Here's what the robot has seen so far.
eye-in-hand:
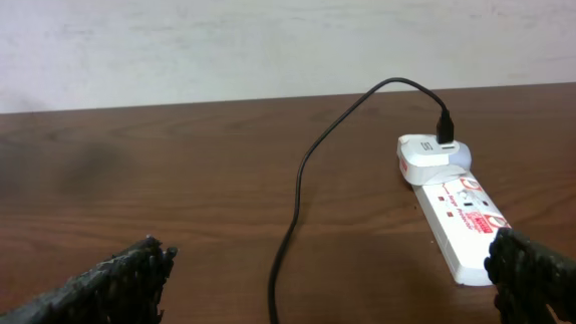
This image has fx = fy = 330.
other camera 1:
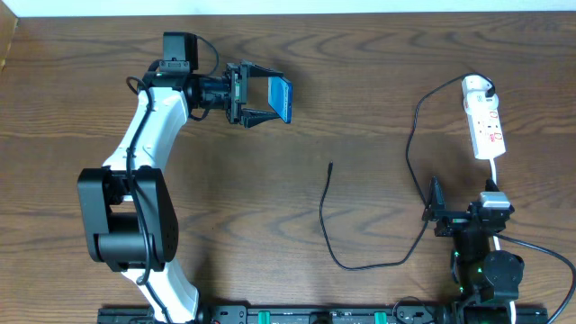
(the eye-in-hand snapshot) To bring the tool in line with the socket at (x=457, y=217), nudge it right.
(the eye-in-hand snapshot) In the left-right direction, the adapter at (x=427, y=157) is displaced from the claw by 10.9 centimeters right.
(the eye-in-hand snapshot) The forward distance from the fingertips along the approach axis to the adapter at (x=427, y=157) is 22.4 centimeters.
